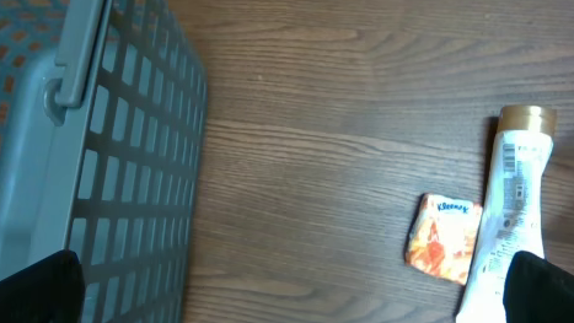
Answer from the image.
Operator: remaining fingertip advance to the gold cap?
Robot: roughly 26 cm
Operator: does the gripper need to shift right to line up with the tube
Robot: yes
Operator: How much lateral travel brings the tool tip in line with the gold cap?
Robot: 22 cm to the right
